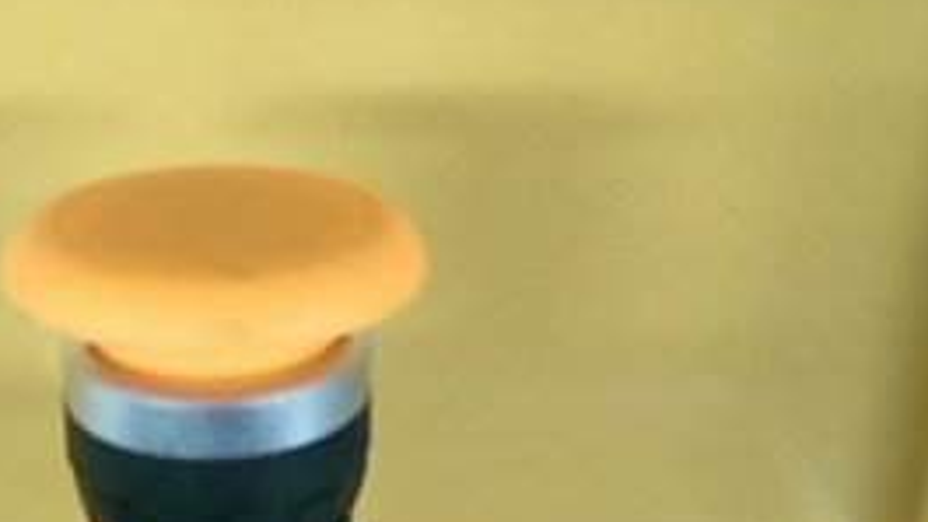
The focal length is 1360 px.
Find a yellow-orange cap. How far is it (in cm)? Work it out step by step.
Pixel: (215, 338)
Edge pixels: (1, 280), (425, 280)
Apparent size = 425 - 1 = 424 px
Actual size ≈ 4.3 cm
Depth = focal length * actual size / apparent size = 1360 * 4.3 / 424 = 13.8 cm
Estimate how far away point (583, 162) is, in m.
0.199
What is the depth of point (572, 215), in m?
0.202
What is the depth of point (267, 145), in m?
0.194
